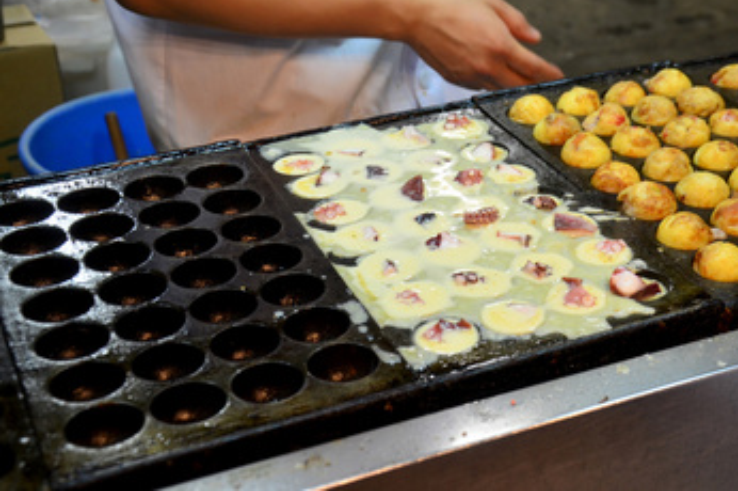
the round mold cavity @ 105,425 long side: 0.049 m
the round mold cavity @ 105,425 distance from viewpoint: 0.937 m
